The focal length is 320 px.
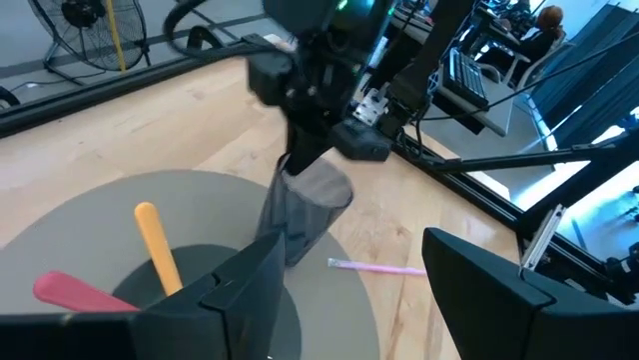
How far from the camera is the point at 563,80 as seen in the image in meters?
4.335

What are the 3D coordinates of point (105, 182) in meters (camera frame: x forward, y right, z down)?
(0.369, -0.250, -0.001)

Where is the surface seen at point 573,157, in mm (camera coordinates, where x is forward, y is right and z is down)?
(595, 467, -48)

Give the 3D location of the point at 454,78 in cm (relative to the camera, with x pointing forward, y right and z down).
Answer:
(98.7, 40.7, -32.2)

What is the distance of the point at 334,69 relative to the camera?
0.289 m

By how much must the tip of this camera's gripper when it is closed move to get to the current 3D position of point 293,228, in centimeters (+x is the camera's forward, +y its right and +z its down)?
(21.7, -3.9, 2.6)

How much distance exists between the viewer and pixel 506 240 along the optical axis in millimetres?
664

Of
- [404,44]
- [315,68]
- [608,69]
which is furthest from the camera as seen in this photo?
[608,69]

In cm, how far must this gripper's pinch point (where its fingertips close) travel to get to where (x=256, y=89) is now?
20.8

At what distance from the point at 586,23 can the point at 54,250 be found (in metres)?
5.578

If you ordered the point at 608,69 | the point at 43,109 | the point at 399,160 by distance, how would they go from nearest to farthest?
the point at 43,109 → the point at 399,160 → the point at 608,69

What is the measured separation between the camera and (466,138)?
1.026 meters

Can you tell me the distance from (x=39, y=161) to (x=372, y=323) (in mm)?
425

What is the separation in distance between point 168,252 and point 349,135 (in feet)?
0.608

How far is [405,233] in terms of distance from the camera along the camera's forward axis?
54.2 cm

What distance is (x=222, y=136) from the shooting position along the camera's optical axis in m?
0.508

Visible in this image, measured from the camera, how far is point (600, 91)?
3858mm

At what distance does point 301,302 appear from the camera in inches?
14.72

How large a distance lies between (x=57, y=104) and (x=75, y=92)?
30mm

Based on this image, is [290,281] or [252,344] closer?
[252,344]

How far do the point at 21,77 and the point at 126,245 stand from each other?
1.769 metres

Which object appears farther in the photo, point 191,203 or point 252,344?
point 191,203

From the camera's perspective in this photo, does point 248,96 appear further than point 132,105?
Yes

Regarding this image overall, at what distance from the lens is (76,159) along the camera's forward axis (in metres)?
0.373

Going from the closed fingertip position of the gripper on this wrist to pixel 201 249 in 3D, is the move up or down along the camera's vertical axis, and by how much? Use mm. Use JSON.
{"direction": "down", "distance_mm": 52}

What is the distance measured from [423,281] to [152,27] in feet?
8.767

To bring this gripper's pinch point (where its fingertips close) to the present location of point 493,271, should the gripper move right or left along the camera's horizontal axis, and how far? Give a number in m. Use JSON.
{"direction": "right", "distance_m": 0.028}
